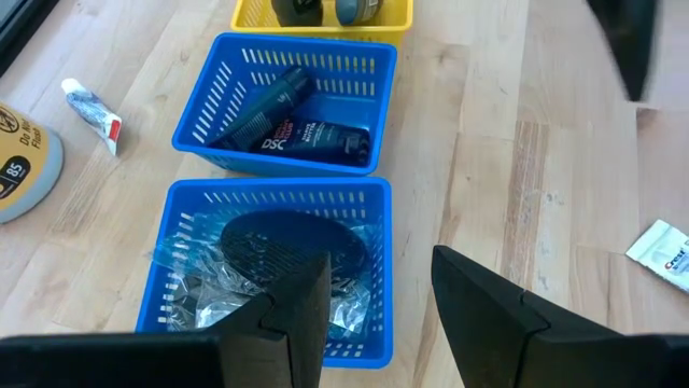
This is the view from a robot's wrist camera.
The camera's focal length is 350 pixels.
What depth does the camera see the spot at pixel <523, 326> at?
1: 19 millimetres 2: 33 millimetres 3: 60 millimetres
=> 3
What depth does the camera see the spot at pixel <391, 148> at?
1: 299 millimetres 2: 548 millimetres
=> 1
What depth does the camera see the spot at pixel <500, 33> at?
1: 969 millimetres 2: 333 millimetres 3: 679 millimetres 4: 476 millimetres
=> 2
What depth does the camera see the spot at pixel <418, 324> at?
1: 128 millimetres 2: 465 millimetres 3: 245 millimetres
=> 3
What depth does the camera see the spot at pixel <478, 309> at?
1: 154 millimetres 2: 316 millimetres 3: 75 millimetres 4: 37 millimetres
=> 3
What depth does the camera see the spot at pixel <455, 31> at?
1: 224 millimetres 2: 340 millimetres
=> 2
